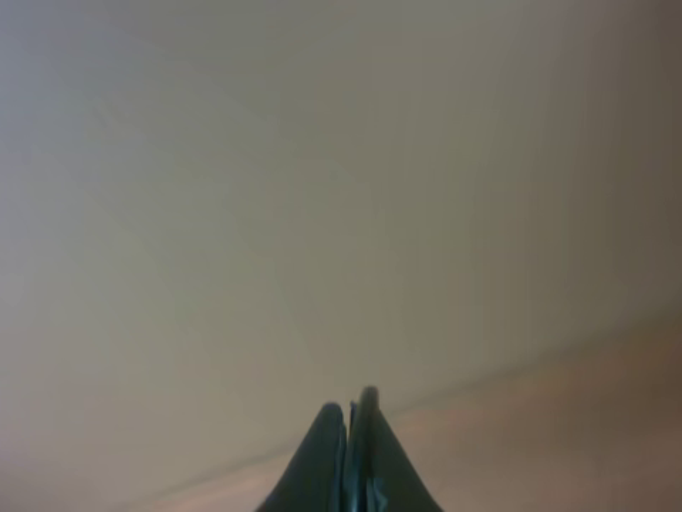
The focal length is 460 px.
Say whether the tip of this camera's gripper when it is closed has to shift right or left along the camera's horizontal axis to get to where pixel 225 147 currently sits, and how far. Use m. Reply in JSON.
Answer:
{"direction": "left", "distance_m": 0.126}

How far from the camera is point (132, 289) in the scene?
1.968 feet

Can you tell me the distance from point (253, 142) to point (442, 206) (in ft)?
0.723

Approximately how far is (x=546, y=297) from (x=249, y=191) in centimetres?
38.9

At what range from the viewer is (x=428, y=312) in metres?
0.597

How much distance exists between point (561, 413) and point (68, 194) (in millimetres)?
632

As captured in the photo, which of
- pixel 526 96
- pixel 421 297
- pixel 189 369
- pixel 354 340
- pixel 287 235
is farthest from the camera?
pixel 189 369

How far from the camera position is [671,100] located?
1.471ft

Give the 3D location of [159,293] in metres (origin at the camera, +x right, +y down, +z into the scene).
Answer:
(-0.234, 0.049, 0.601)

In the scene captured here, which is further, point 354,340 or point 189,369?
point 189,369

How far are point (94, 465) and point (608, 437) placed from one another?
79.0 cm

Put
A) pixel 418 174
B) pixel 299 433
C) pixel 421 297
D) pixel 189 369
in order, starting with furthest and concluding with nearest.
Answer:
pixel 299 433
pixel 189 369
pixel 421 297
pixel 418 174

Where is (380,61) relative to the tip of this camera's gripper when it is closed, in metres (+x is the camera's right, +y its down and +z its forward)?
(0.036, -0.224, 0.352)

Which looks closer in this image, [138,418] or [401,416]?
[401,416]

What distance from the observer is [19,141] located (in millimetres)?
502

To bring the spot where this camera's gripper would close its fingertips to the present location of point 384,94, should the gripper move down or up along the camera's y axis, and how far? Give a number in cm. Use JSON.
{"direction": "up", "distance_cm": 19.7}

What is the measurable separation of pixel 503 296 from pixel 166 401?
20.30 inches

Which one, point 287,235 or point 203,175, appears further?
point 287,235

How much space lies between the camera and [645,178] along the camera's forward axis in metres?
0.491

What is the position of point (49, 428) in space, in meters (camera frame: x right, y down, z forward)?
(-0.469, 0.277, 0.746)

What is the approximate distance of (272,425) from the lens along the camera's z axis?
0.721 m

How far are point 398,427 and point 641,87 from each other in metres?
0.513

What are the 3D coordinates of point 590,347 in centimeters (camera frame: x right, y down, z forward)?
(32.7, 12.0, 59.3)

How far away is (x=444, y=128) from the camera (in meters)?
0.476

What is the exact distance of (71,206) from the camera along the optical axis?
54.0 cm

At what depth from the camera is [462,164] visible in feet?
1.624

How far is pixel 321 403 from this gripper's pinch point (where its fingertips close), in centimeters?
62.4
